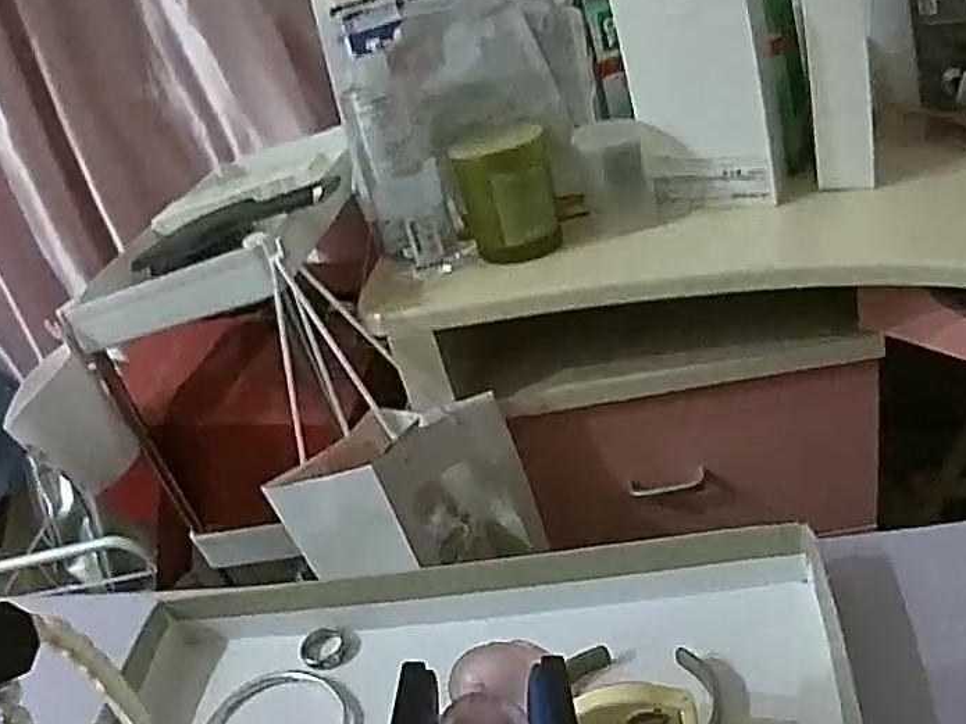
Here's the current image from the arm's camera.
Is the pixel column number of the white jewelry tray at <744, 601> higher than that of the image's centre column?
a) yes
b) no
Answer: a
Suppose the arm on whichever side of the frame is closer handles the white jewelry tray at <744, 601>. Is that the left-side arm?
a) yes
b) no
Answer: b
